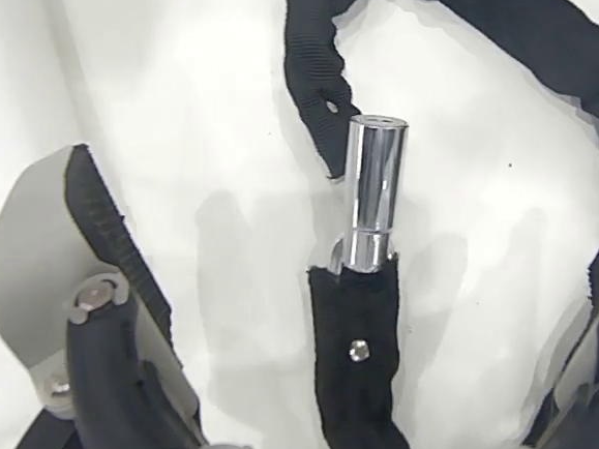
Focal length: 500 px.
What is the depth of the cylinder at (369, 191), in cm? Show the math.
Real size: about 4.9 cm
Edge pixels: (359, 271), (379, 116)
Apparent size = sqrt((379 - 359)^2 + (271 - 116)^2) = 156 px
Distance = focal length * real size / apparent size = 500 * 4.9 / 156 = 15.7 cm
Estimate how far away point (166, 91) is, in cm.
19.9
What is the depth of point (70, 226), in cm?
8.8
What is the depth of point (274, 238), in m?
0.186
